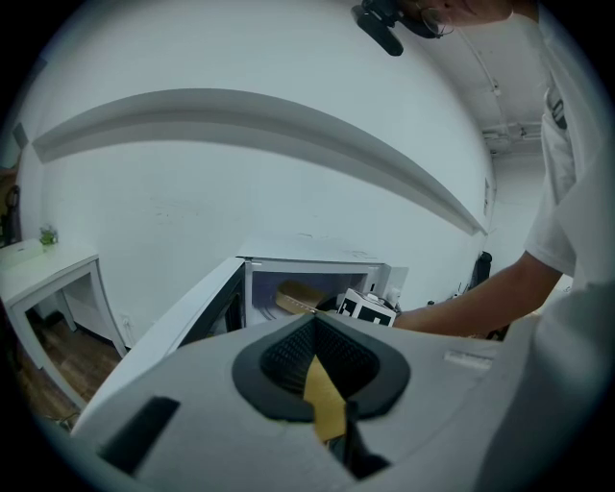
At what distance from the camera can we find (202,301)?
0.386ft

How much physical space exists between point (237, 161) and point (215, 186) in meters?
0.142

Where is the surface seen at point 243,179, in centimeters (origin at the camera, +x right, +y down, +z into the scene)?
(-28.3, -28.1, 55.6)

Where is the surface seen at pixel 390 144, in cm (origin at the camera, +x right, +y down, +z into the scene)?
(38.5, -48.1, 56.0)

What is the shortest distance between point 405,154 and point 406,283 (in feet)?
3.128

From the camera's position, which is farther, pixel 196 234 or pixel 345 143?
pixel 345 143

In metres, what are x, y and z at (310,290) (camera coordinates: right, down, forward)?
(0.003, 0.148, 0.456)

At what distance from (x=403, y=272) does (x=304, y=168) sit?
0.577 metres

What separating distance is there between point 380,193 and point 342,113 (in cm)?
47.8

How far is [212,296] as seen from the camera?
0.428ft

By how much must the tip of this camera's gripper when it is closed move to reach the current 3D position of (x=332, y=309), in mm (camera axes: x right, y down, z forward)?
(45, 105, 224)

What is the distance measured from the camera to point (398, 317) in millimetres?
202

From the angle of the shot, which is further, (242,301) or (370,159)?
(370,159)

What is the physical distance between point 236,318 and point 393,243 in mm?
961

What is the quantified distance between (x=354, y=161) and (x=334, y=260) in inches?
24.58

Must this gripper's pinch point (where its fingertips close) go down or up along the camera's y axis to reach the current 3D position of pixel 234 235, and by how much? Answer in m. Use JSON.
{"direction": "up", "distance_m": 0.093}

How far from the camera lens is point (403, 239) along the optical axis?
2.995 ft

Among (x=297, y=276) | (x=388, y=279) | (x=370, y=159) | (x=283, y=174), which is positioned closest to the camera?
(x=388, y=279)

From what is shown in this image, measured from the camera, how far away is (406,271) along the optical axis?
363 mm

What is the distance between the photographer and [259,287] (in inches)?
19.54

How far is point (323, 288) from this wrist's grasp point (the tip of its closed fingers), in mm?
423

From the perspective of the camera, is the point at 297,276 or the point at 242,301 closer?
the point at 242,301

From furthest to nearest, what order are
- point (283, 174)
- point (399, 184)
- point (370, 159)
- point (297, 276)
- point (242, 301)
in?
point (399, 184), point (370, 159), point (283, 174), point (297, 276), point (242, 301)

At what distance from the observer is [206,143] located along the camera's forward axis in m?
0.468

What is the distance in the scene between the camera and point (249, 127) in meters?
0.506

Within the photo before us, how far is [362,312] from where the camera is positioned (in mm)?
175

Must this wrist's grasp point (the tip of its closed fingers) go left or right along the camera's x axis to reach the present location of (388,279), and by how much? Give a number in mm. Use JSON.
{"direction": "right", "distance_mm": 197}
